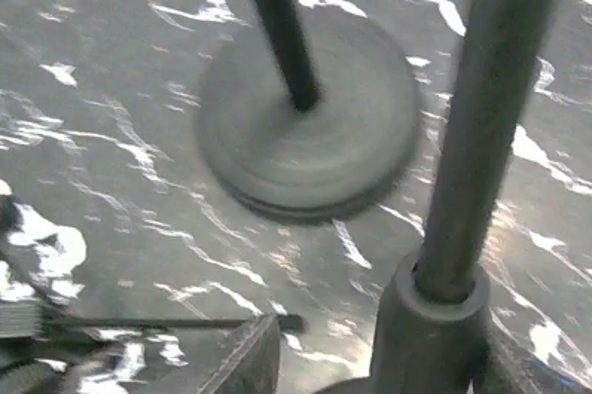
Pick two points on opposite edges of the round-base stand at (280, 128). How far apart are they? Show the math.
Physical span: about 11.0 cm
Edges: (203, 154), (416, 84)
Span in pixels = sqrt((416 - 203)^2 + (154 - 84)^2) = 224 px
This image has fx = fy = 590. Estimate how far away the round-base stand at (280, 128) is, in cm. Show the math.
Depth = focal length * physical span / span in pixels = 590 * 11.0 / 224 = 29.0 cm
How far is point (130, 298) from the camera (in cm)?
28.1
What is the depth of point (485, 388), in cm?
13.1
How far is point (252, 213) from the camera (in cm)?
29.0
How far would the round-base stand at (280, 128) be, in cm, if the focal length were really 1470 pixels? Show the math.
Depth = focal length * physical span / span in pixels = 1470 * 11.0 / 224 = 72.2 cm
